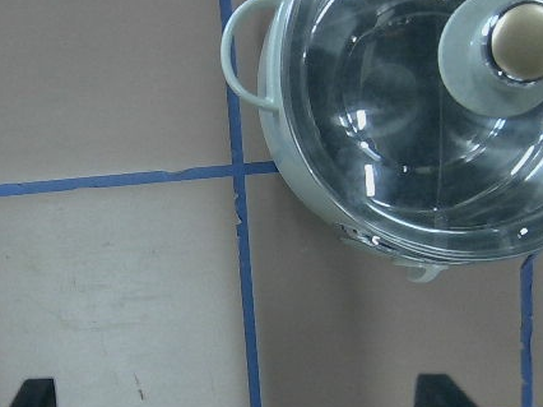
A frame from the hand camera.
[request] The lid left of the gripper?
Options: Yes | No
[reply] No
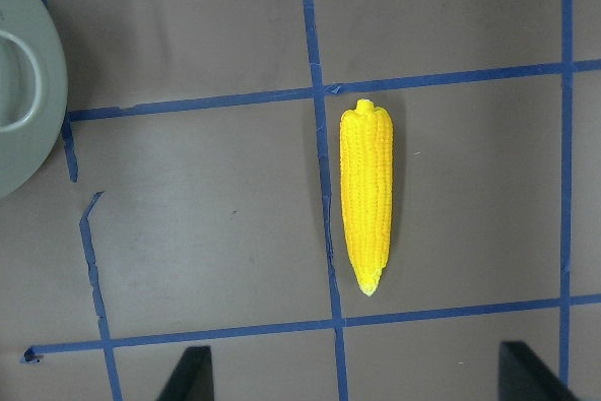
[request] The corn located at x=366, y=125 left of the gripper?
Options: No | Yes
[reply] No
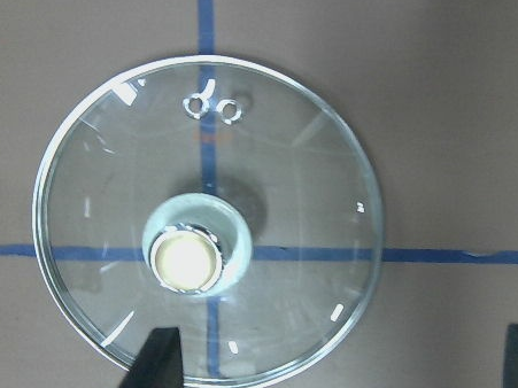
[request] The lid located at x=208, y=201 left of the gripper?
Options: Yes | No
[reply] Yes
